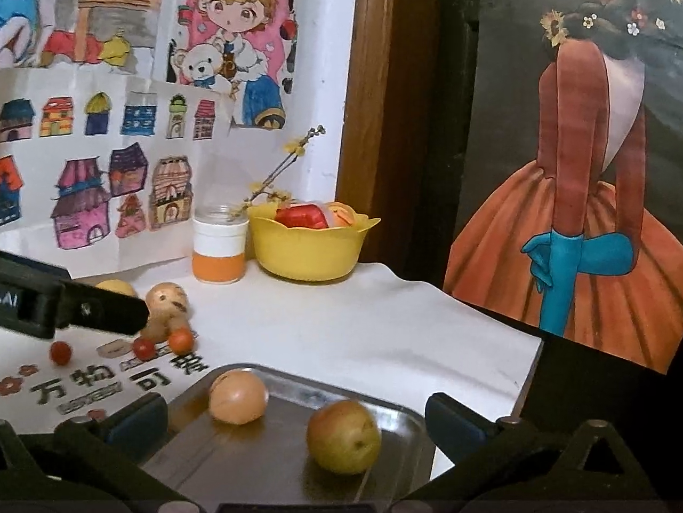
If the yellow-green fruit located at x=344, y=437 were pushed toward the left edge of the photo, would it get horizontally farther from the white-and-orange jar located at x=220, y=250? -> No
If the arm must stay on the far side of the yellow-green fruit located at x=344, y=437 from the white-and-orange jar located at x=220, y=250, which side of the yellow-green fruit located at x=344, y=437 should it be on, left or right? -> Right
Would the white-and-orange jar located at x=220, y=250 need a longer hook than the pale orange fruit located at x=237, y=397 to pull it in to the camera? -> Yes
